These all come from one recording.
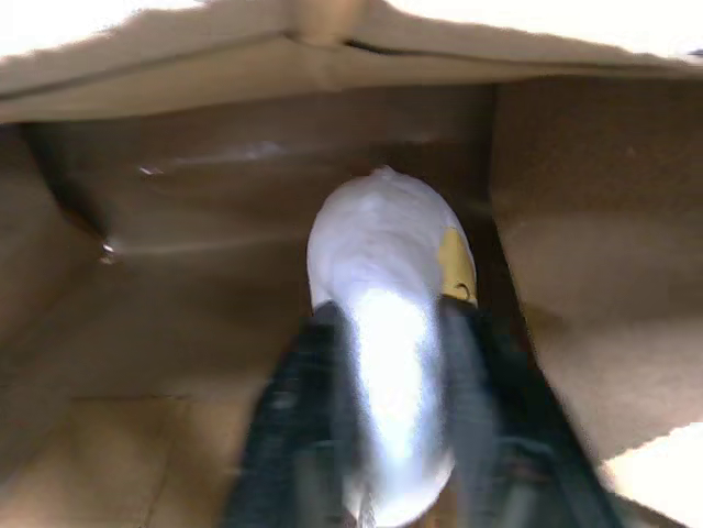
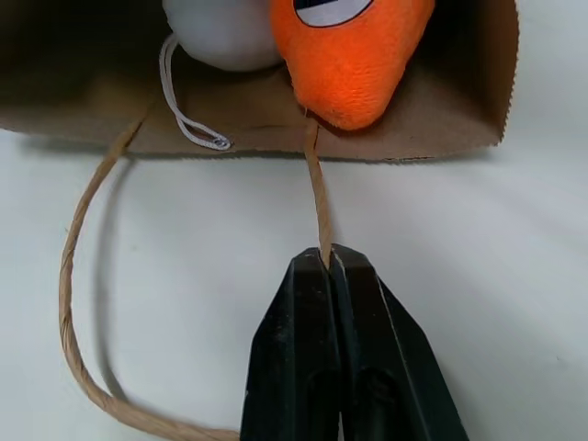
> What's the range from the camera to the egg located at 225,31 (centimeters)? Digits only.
13.2
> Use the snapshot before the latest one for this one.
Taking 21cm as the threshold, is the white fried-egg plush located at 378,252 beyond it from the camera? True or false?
false
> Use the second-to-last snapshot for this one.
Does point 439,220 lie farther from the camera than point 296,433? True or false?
true
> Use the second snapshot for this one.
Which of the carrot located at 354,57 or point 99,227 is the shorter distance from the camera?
carrot located at 354,57
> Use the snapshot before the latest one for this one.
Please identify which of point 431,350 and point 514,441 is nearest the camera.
point 514,441
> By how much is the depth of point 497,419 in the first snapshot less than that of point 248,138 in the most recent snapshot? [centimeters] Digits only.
7.4
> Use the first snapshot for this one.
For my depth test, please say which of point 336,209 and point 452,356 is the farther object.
point 336,209
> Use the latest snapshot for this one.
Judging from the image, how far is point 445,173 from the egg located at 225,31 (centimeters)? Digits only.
9.5
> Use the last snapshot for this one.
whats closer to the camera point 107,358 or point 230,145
point 107,358
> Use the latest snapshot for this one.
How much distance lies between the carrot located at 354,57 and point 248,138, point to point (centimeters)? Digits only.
4.8
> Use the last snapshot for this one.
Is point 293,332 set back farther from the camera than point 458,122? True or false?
false
